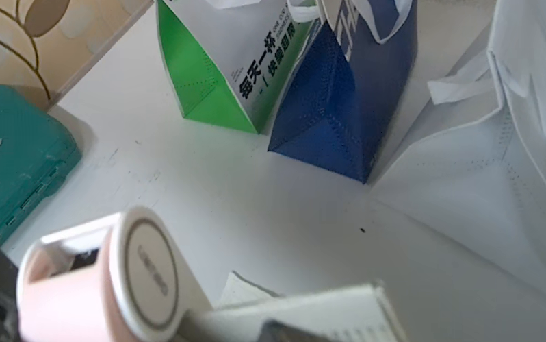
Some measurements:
quick q: pixel <219, 225> under 910 mm from the cam?
Yes.

How far is pixel <105, 239> from where the picture was taken? (Unit: millimetres) Answer in a sentence.
Along the camera's viewing axis, pixel <105, 239> is 91 mm out.

Let me know the depth of pixel <131, 312>. (Unit: millimetres) Answer in a sentence.
Measured from the camera, pixel <131, 312> is 88 mm away.

